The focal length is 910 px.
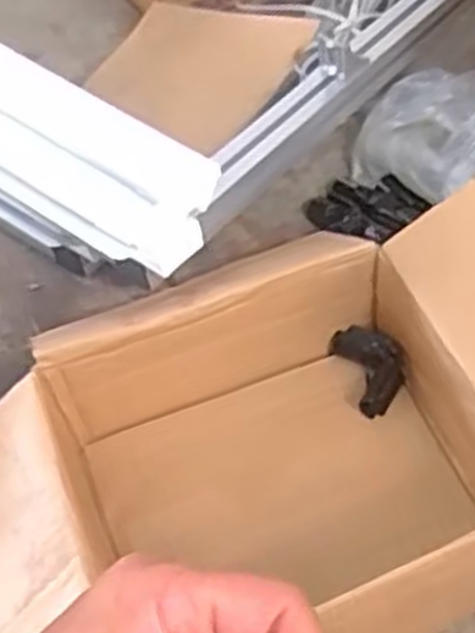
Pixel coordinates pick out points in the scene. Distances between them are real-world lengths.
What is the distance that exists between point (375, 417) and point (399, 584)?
238 millimetres

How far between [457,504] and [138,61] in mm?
659

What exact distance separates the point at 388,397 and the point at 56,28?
0.774 metres

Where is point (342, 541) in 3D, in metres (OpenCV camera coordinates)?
(0.093, 0.200, 0.790)

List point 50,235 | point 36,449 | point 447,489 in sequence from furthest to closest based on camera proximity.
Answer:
point 50,235 > point 447,489 > point 36,449

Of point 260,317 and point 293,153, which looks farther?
point 293,153

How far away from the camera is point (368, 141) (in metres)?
1.026

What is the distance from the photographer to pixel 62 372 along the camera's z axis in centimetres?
77.8

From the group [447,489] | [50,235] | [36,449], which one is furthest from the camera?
[50,235]

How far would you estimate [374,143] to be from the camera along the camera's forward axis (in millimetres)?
1019

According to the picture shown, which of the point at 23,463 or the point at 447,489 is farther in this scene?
the point at 447,489

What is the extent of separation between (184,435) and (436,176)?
0.368 meters

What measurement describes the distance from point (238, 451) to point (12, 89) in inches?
15.37

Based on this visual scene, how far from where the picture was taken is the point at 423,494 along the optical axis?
800 millimetres

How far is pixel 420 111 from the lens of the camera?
3.388ft

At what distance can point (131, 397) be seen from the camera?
0.834 m

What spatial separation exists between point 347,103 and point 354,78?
0.082 feet

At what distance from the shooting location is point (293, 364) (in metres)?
0.880

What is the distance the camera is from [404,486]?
2.640 feet

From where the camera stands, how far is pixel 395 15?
997 millimetres

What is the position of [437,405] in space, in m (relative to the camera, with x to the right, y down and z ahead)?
(0.177, 0.078, 0.793)

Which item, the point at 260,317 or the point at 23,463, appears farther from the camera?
the point at 260,317

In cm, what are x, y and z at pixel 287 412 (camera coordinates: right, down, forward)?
(4.7, 8.9, 84.7)
